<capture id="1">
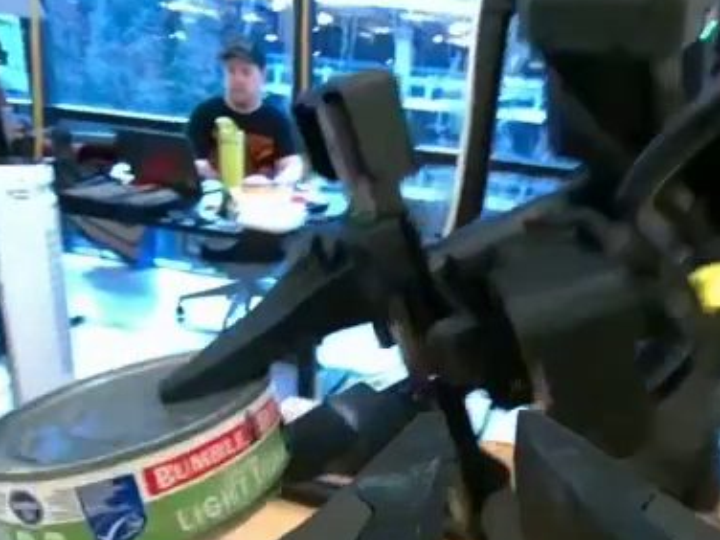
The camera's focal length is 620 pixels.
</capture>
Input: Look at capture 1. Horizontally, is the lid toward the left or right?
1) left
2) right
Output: 1) left
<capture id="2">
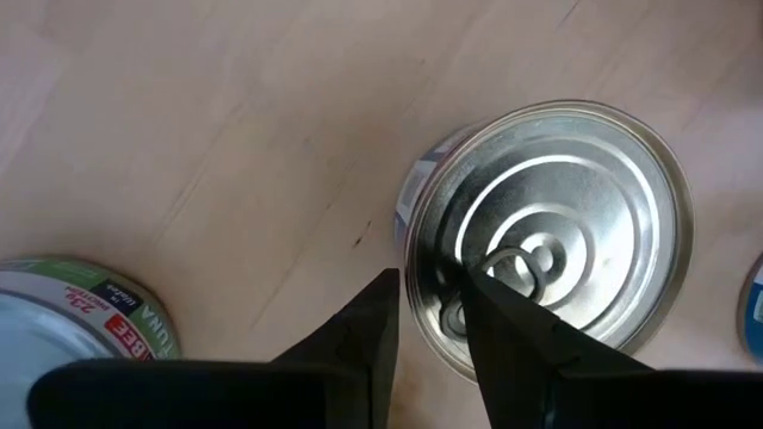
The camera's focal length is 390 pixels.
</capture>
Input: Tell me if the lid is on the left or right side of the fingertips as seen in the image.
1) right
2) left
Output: 2) left
